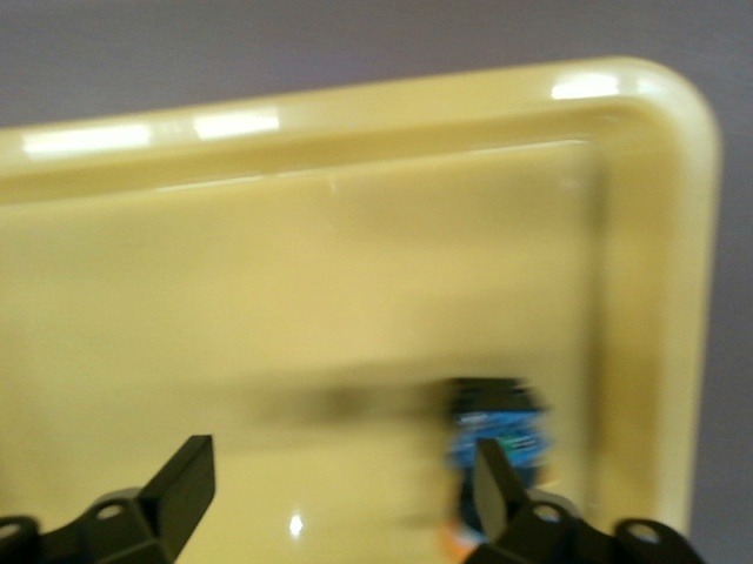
What is the remaining forward travel for the fingers to reach the yellow tray located at (x=257, y=273), in centimeters? No need to be exact. About 3 cm, forward only.
how far sideways is the yellow tray located at (x=257, y=273) from the tool tip
Measure in centimeters. No need to be exact. 4 cm left, roughly.
In the image seen by the wrist camera, must the arm shift upward or downward to aim at the yellow tray located at (x=257, y=273)? It has to go up to point at the yellow tray located at (x=257, y=273).
